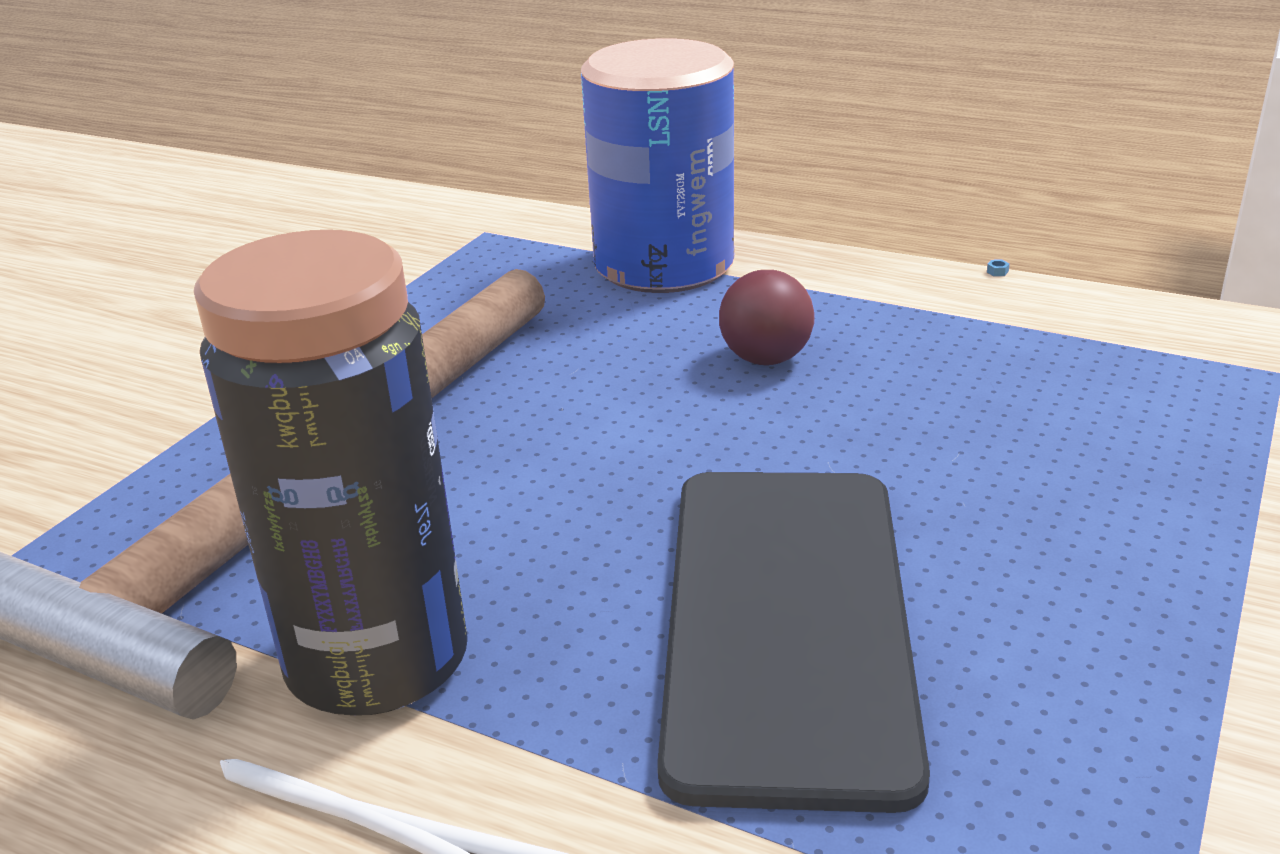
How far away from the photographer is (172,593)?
0.437 metres

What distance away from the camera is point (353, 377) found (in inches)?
13.11

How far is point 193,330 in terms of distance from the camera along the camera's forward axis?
24.88 inches

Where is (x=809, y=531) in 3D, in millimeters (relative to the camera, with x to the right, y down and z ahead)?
(61, 38, 456)

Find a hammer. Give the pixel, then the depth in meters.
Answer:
(193, 547), 0.444 meters

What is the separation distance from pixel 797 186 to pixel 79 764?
2.524 m

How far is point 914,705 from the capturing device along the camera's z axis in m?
0.381

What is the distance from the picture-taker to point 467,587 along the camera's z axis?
45.1cm

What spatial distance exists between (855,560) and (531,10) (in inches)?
158.36

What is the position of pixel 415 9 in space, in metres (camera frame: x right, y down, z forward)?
(-0.752, -1.399, 4.258)

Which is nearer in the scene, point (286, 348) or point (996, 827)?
point (286, 348)

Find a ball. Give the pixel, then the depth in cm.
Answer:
(766,317), 54.9 cm

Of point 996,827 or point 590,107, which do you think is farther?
point 590,107

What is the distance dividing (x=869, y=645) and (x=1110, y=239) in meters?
2.278

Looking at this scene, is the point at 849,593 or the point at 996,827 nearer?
the point at 996,827

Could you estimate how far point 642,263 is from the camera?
2.075 feet

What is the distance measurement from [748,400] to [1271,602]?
8.60 inches

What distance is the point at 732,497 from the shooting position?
18.75 inches

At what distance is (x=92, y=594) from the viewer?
415 millimetres
